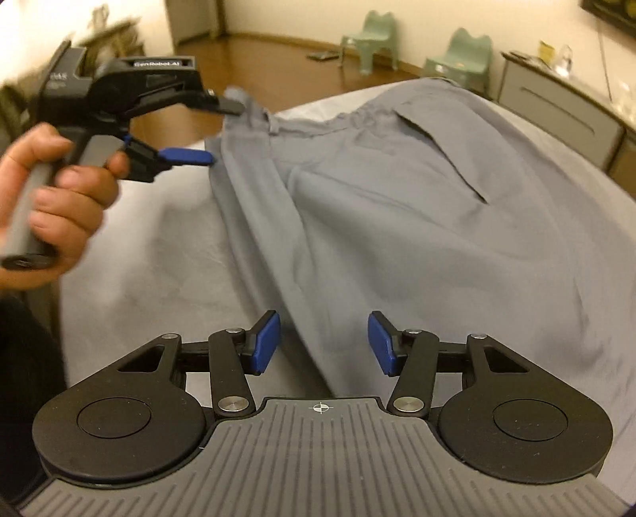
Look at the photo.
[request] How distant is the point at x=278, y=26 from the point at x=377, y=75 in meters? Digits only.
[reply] 1.88
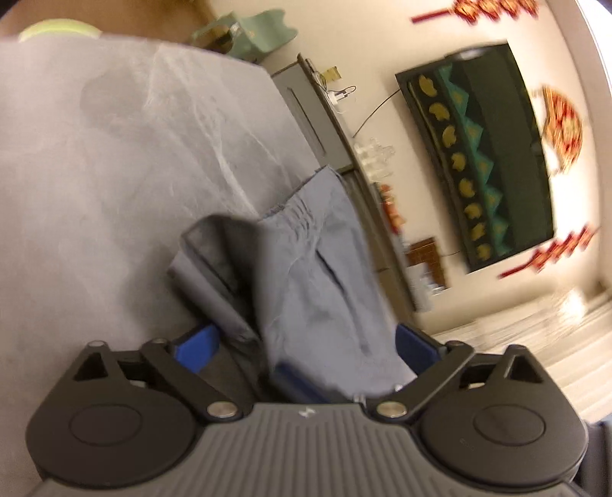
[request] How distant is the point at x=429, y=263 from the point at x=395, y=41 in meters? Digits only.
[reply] 1.49
